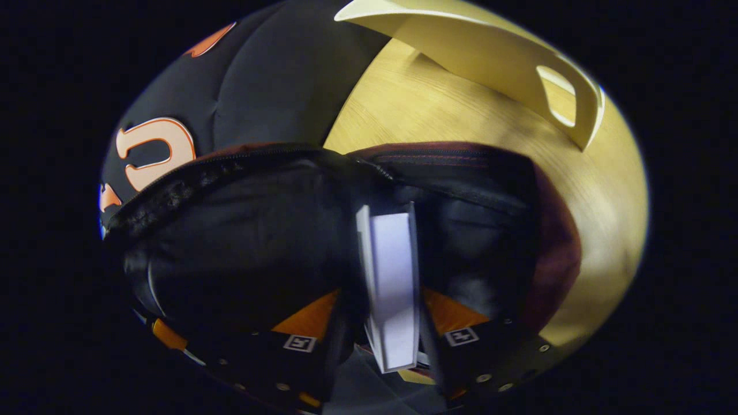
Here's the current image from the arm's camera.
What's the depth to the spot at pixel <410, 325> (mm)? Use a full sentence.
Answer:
From the viewpoint of this photo, the spot at pixel <410, 325> is 104 millimeters away.
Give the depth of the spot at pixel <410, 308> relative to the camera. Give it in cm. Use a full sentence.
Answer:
The spot at pixel <410, 308> appears at a camera distance of 10.3 centimeters.
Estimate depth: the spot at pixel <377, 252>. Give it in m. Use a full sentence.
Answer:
The spot at pixel <377, 252> lies at roughly 0.098 meters from the camera.
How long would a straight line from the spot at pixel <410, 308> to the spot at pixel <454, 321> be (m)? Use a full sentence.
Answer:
The Euclidean distance from the spot at pixel <410, 308> to the spot at pixel <454, 321> measures 0.035 meters.
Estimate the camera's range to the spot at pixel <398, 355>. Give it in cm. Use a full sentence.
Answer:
The spot at pixel <398, 355> lies at roughly 10.4 centimeters from the camera.
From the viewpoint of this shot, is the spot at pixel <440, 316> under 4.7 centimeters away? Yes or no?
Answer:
no
